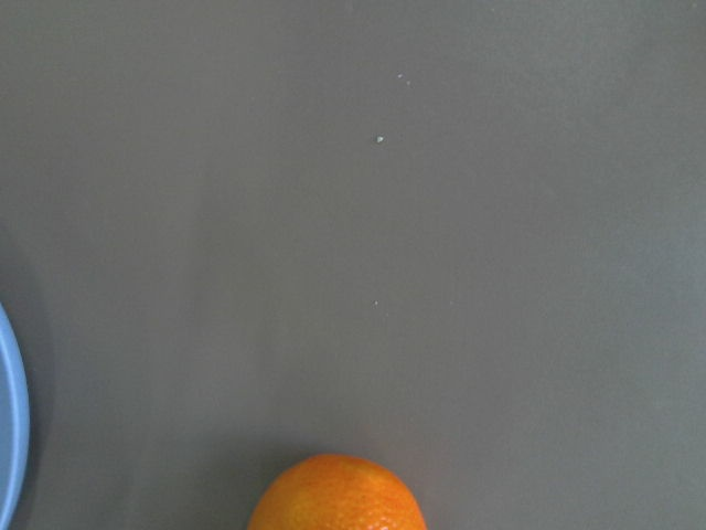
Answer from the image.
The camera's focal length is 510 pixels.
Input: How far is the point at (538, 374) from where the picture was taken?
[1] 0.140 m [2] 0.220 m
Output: [2] 0.220 m
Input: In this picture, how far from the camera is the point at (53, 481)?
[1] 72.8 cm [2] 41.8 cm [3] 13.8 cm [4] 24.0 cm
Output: [4] 24.0 cm
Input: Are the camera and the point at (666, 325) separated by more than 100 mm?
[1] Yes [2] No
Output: [1] Yes
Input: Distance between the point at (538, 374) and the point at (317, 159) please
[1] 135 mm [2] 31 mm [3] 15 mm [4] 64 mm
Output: [1] 135 mm
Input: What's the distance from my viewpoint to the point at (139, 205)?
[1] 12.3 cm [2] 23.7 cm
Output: [2] 23.7 cm
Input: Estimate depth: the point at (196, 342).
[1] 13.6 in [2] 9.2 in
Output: [2] 9.2 in
